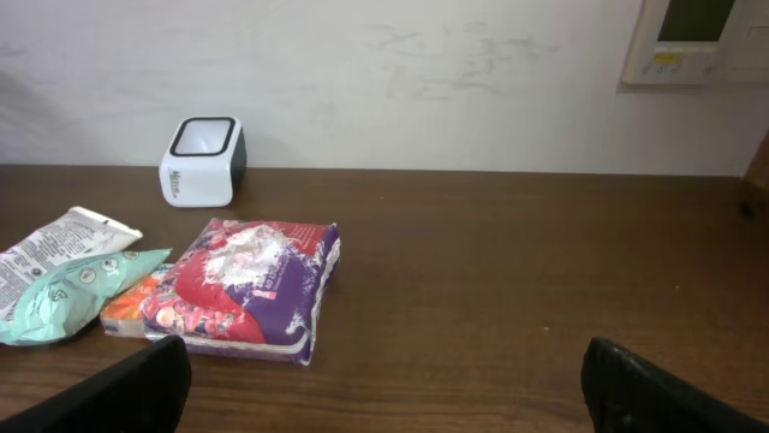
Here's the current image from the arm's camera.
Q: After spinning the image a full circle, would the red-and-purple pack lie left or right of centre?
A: Left.
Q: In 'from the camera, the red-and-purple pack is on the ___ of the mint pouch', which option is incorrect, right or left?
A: Left.
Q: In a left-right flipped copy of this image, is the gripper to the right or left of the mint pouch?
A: Left.
